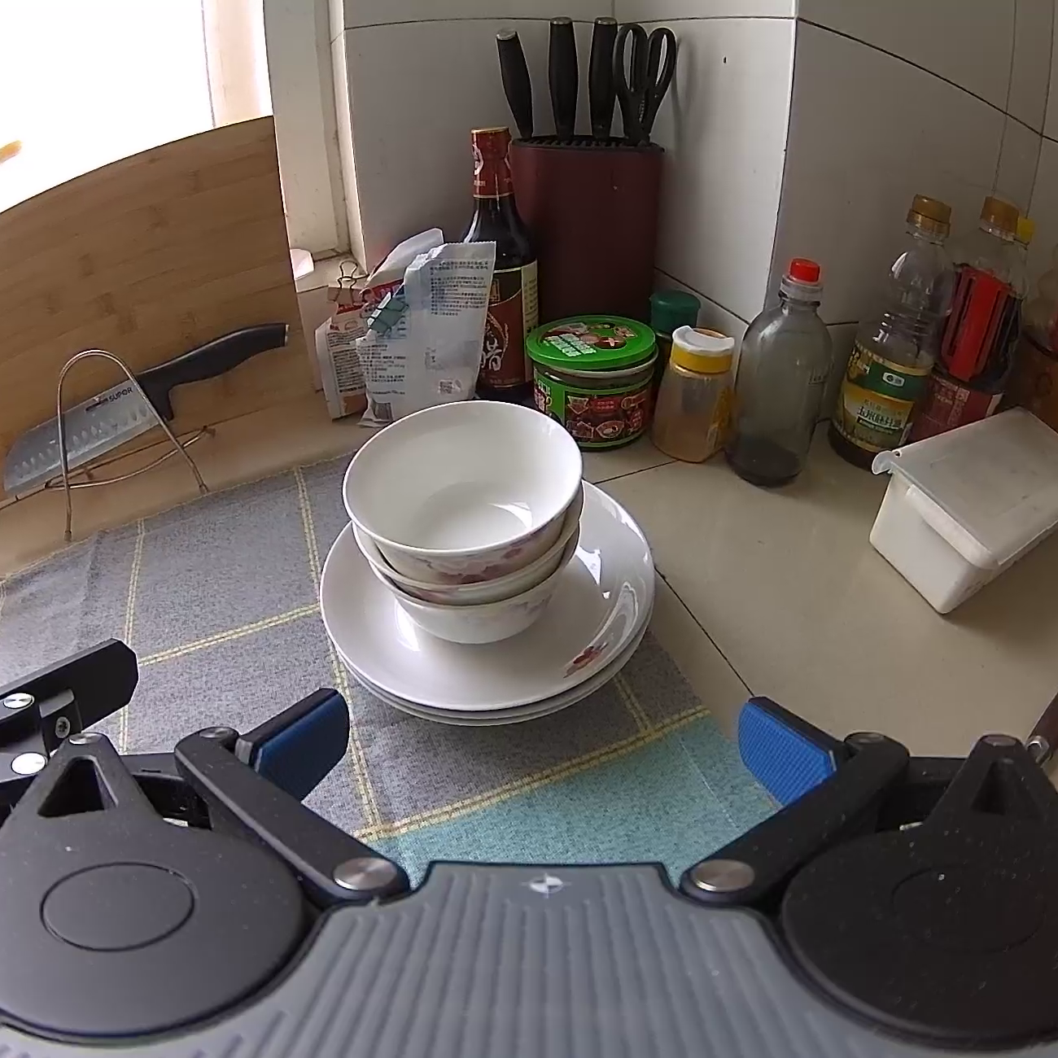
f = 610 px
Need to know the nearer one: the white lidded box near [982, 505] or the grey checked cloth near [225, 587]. The white lidded box.
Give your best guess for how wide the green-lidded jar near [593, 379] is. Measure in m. About 0.092 metres.
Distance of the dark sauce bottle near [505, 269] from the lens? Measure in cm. About 44.0 centimetres.
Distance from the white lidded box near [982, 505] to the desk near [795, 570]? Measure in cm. About 14.0 centimetres.
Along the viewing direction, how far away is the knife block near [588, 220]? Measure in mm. About 444 millimetres.
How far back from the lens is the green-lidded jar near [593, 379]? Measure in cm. About 43.0 centimetres.
